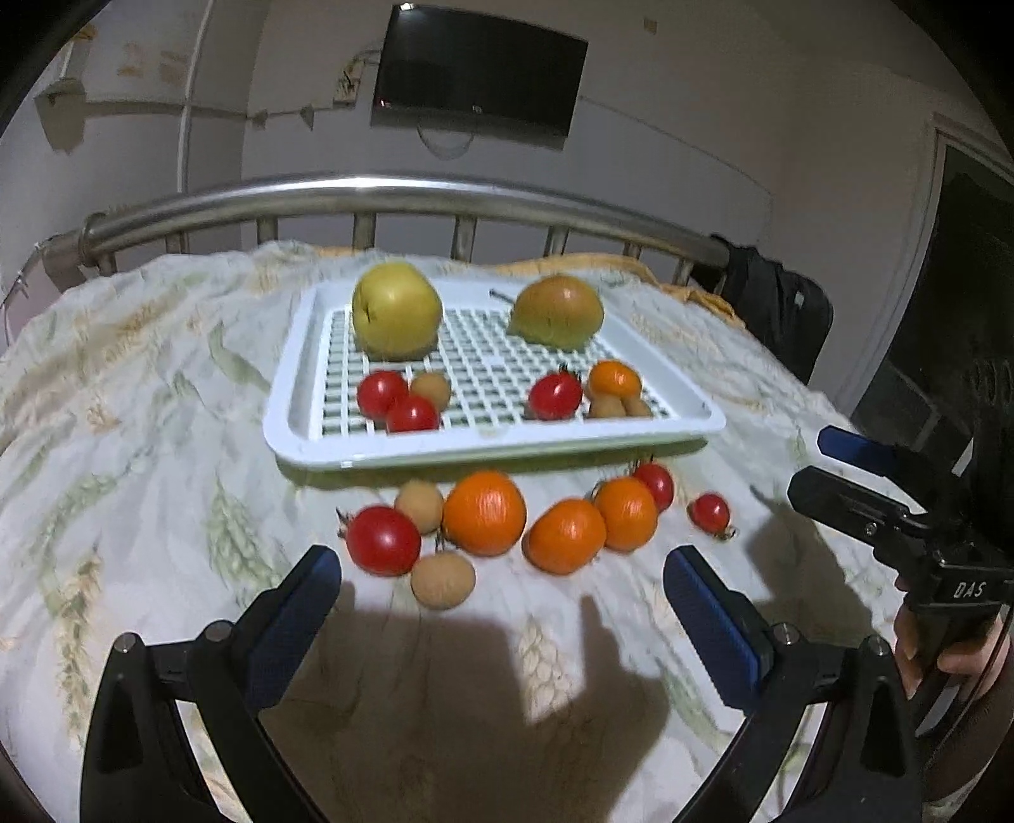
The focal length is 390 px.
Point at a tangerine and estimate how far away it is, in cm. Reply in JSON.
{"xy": [483, 509], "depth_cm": 17.0}
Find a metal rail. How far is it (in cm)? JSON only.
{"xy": [364, 195], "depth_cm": 40.0}
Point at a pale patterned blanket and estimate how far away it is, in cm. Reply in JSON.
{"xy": [476, 692], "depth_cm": 12.7}
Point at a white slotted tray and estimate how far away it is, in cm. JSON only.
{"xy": [315, 427], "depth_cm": 21.3}
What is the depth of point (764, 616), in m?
0.171
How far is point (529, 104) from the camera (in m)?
1.051
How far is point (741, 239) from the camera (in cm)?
173.7
